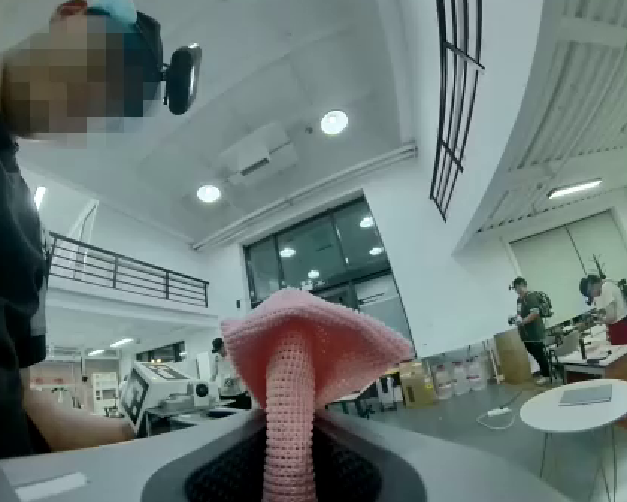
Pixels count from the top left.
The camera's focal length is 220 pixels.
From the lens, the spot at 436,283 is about 4.188 m away.
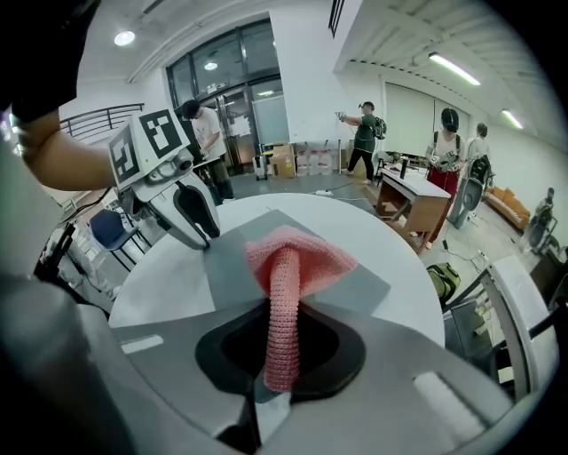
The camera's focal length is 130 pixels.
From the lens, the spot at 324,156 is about 2.715 m away.
